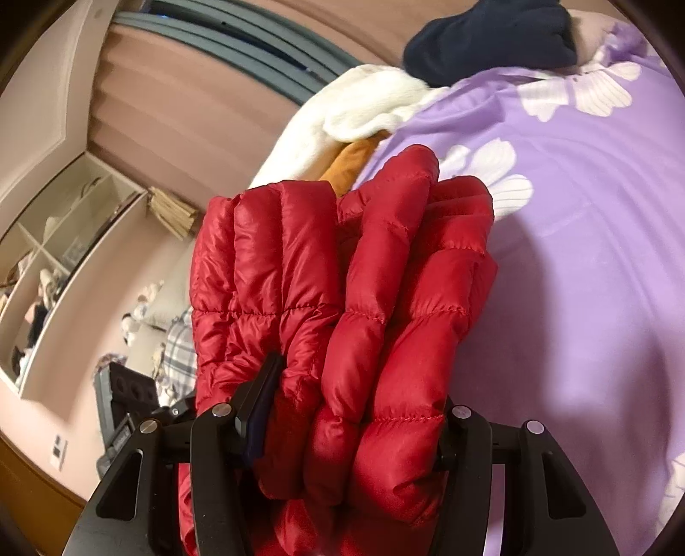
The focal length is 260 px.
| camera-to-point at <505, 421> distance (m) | 0.122 |
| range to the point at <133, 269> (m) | 1.366 |
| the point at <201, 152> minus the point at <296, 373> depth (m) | 1.142 |
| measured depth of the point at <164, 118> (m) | 1.025 |
